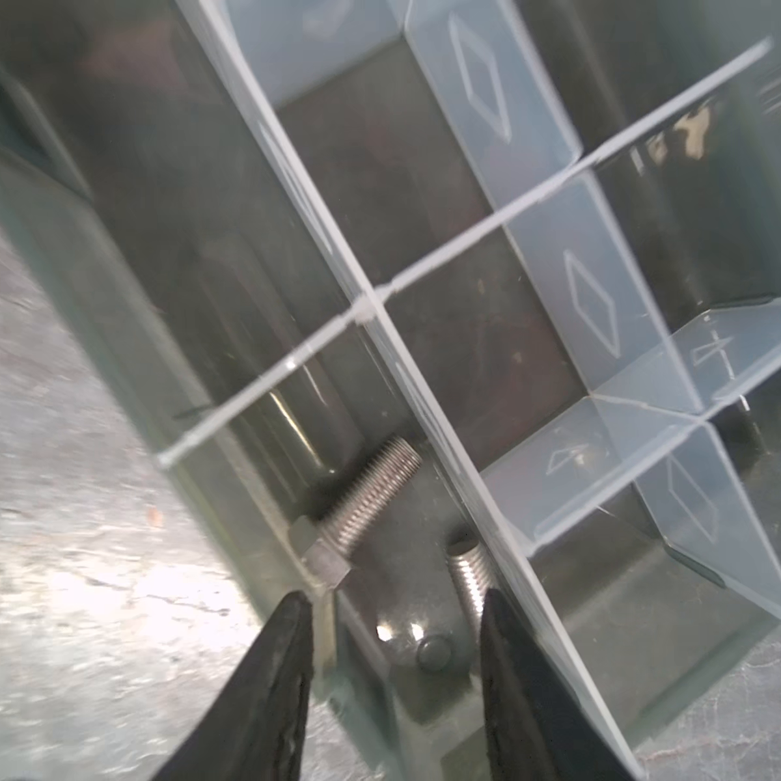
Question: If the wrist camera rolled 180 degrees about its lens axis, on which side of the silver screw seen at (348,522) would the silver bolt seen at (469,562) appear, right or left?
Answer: Left.

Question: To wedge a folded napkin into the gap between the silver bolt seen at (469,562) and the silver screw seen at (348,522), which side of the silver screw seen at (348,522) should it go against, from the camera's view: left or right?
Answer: Right.

